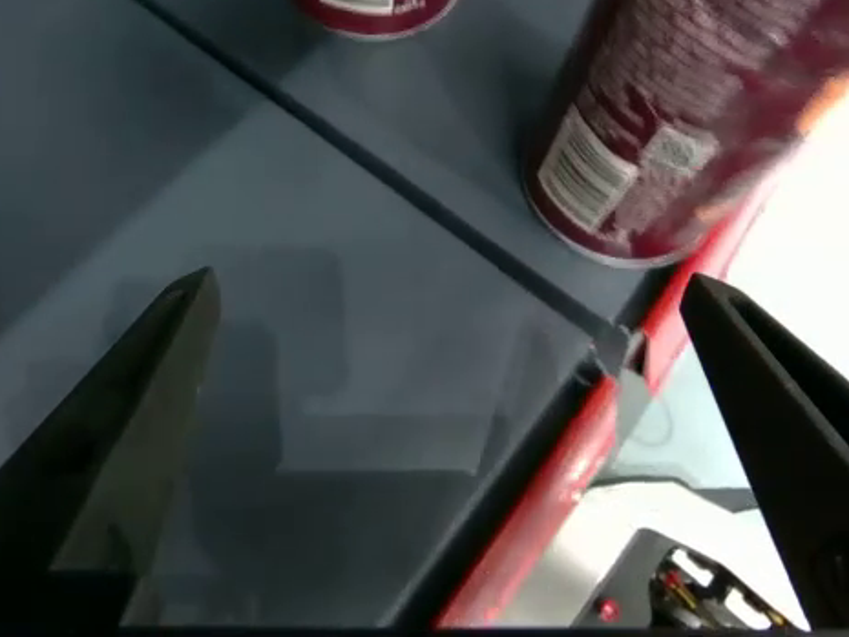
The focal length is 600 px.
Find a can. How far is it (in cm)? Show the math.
Position in the image: (377, 10)
Opposite edges: (302, 10), (450, 10)
Apparent size = 450 - 302 = 148 px
Real size ~ 5.3 cm
Depth = focal length * real size / apparent size = 600 * 5.3 / 148 = 21.5 cm
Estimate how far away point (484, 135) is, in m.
0.207
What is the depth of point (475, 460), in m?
0.169
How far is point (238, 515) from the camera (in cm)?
16.0
